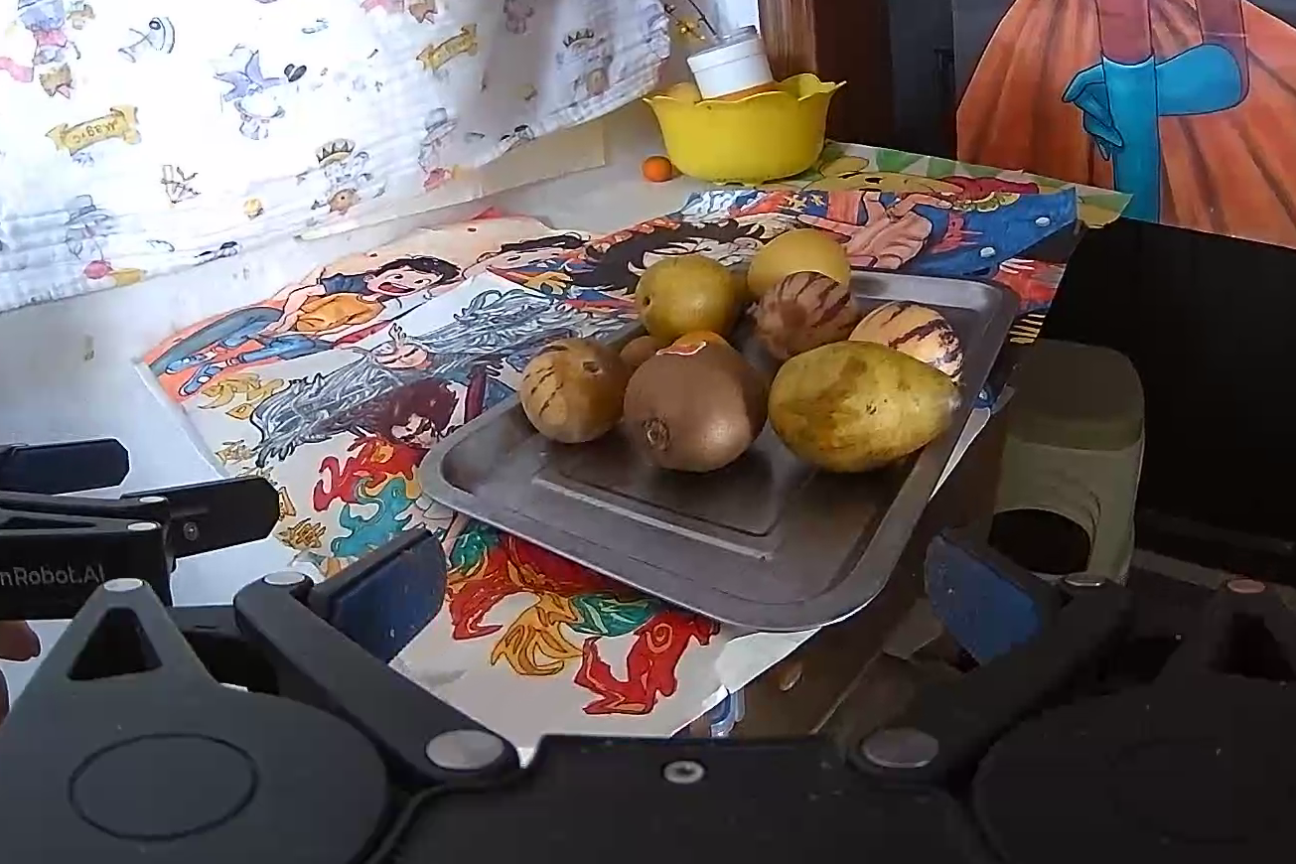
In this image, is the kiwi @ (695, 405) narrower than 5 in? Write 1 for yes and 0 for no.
1
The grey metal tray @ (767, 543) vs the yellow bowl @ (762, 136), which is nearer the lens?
the grey metal tray
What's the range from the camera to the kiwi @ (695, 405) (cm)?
29.3 cm
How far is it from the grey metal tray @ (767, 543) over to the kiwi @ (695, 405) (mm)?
63 mm
